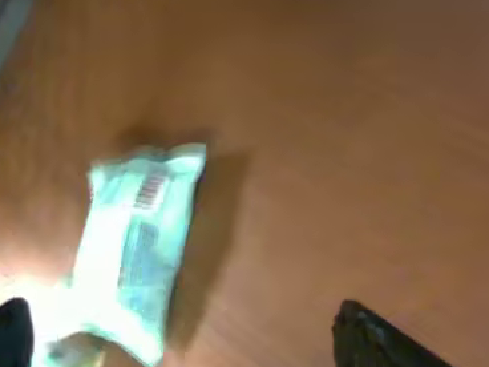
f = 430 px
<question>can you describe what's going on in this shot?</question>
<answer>a blurry view looks down at a brown surface with a pale teal and white packet lying on the left. dark gripper fingers poke in at the bottom left and bottom right corners, and there's a bright whitish patch near the lower left. most of the right side is just bare brown surface.</answer>
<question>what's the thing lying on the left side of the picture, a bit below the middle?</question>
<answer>it's a shiny pale teal and white packet.</answer>
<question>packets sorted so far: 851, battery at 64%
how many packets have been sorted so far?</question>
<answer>851 packets</answer>
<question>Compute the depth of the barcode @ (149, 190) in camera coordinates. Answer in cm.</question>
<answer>Maybe 25.7 cm.</answer>
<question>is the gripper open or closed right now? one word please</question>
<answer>open</answer>
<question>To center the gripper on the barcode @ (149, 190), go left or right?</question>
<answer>Confirmed: left.</answer>
